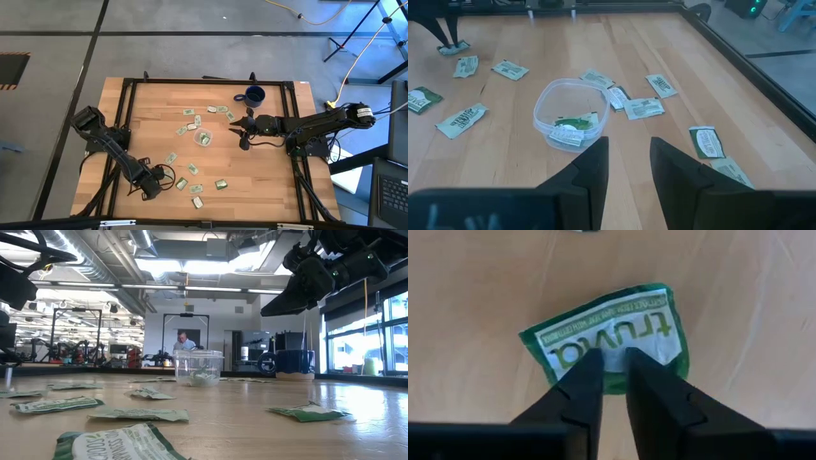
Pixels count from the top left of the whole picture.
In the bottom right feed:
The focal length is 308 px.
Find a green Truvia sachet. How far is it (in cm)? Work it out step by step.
Pixel: (611, 333)
Endpoints: (539, 363), (681, 326)
Size in pixels = sqrt((681 - 539)**2 + (363 - 326)**2) = 147 px
Actual size ~ 5.0 cm
Depth = focal length * actual size / size in pixels = 308 * 5.0 / 147 = 10.5 cm
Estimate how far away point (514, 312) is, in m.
0.10
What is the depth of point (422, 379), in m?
0.11
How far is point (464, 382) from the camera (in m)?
0.11
